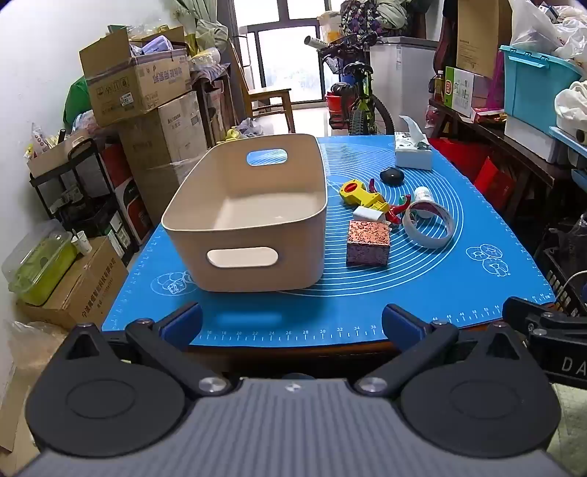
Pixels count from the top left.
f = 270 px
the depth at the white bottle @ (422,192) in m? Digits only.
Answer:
0.45
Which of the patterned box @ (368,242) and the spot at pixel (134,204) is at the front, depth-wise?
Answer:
patterned box @ (368,242)
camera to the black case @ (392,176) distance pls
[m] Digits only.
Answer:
0.54
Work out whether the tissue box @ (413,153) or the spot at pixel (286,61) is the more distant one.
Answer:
spot at pixel (286,61)
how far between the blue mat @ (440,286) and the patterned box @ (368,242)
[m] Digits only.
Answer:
0.12
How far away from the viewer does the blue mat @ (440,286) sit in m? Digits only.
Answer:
0.33
